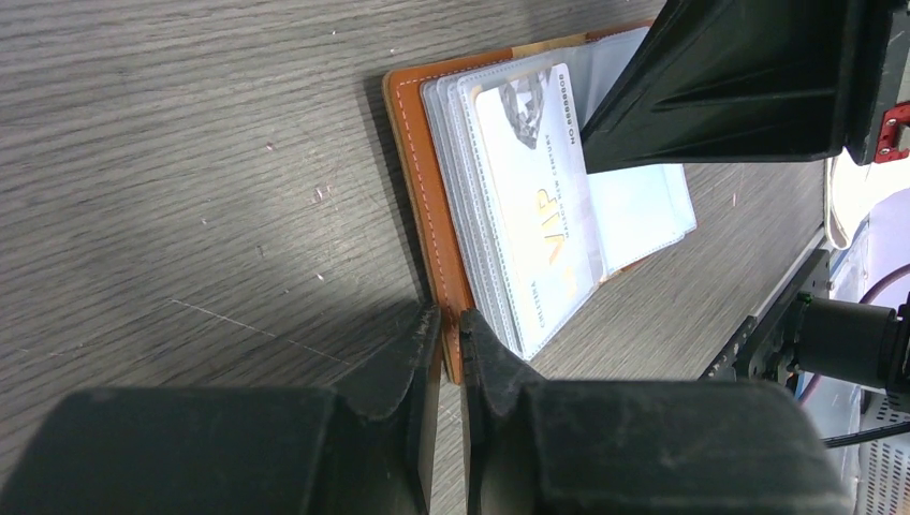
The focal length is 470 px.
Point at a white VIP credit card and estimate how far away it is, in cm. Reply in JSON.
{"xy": [526, 109], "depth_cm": 14.7}
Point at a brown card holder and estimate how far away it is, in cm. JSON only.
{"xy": [402, 81], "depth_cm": 12.9}
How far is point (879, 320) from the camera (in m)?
0.338
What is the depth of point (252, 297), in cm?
11.6
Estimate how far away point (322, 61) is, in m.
0.121
